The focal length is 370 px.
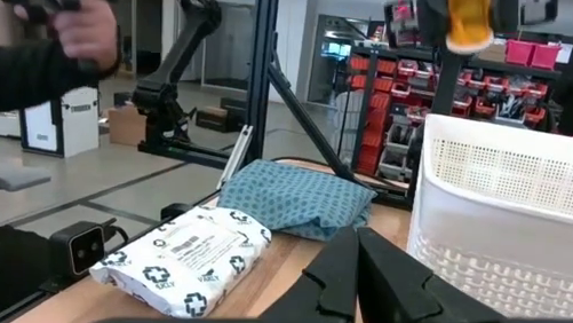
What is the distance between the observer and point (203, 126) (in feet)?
12.109

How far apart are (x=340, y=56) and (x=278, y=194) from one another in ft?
13.406

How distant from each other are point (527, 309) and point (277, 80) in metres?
0.629

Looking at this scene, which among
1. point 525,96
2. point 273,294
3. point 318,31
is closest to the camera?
point 273,294

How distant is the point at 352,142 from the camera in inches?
92.13

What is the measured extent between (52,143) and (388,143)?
7.576 ft

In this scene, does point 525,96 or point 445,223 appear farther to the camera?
point 525,96

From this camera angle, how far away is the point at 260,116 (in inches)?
29.47

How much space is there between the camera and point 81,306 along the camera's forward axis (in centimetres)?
36.2

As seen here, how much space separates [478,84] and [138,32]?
3990mm

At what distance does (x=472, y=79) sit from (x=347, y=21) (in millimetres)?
2742

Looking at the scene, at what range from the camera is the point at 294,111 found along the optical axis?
28.17 inches

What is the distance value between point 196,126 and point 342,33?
2030 mm

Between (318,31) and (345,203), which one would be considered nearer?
(345,203)

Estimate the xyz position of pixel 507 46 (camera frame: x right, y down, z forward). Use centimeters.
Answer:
(110.9, -57.8, 178.4)

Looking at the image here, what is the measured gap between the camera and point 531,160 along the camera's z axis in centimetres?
35.8

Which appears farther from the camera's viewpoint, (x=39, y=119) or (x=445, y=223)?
(x=39, y=119)

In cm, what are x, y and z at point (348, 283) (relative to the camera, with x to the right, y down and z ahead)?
(1.2, 2.3, 6.8)

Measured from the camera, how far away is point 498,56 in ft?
5.910

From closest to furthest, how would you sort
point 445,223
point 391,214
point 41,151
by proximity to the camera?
point 445,223, point 391,214, point 41,151

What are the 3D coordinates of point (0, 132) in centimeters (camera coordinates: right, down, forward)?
(-219.4, -22.0, 303.8)

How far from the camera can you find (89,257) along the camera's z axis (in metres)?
0.404

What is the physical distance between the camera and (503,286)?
5.20 inches
